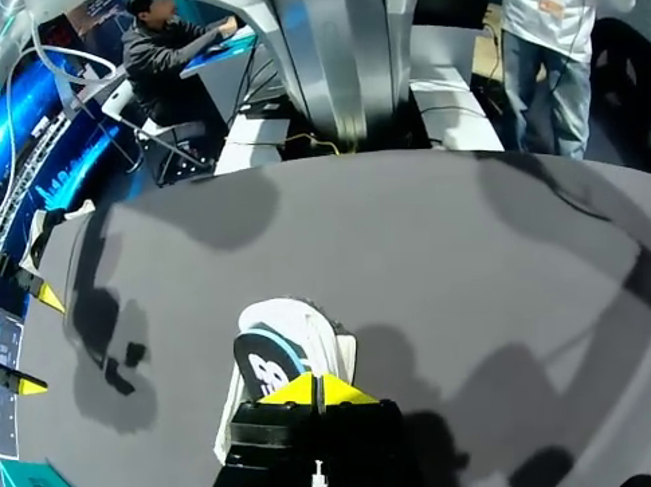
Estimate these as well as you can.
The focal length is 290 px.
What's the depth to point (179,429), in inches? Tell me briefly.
10.0 in or so.
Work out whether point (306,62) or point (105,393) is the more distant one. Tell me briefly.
That's point (306,62).
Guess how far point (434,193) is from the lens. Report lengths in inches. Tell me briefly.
It's about 13.5 in away.
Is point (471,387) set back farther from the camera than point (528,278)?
no
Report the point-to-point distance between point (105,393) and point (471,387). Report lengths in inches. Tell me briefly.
Close to 19.6 in.
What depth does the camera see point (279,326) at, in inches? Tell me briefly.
It's about 6.9 in away.
